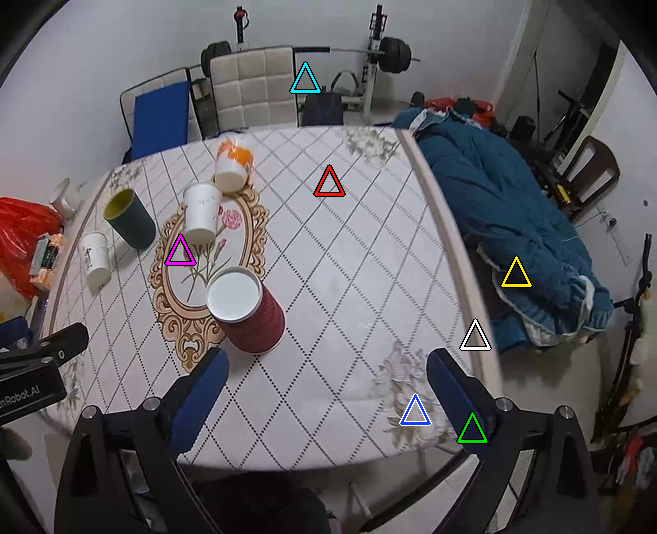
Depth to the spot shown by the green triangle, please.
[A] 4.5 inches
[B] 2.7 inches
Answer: [B]
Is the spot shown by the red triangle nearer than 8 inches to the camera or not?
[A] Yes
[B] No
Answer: [B]
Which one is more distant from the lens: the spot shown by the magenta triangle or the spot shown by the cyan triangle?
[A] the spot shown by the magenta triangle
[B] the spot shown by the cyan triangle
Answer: [B]
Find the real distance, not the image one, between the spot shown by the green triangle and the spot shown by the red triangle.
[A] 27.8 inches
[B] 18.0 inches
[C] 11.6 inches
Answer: [B]
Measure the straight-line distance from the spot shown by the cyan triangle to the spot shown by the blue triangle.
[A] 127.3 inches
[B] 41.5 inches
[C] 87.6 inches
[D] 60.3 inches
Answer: [C]
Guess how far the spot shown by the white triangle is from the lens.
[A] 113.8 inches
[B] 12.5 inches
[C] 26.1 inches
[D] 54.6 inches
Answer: [B]
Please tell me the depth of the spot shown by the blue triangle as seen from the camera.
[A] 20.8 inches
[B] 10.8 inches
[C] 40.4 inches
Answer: [B]
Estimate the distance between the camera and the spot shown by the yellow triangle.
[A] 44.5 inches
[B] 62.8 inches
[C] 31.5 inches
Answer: [C]
